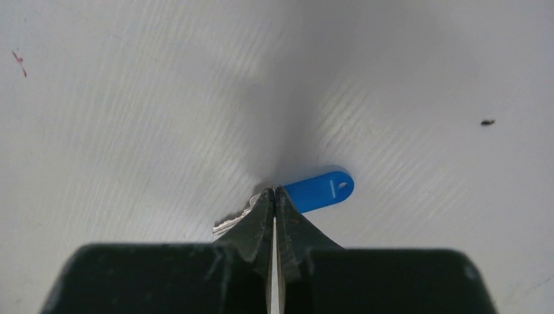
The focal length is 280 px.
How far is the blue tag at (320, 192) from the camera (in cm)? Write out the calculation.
Real size ≈ 1.8 cm
Edge pixels: (316, 176), (325, 206)
Size in the image = √((325 − 316)² + (206 − 176)²) = 31 px
Distance = focal length × real size / size in the image = 280 × 1.8 / 31 = 16.3 cm
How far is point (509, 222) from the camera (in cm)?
16.2
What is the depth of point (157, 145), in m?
0.152
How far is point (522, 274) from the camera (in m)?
0.178
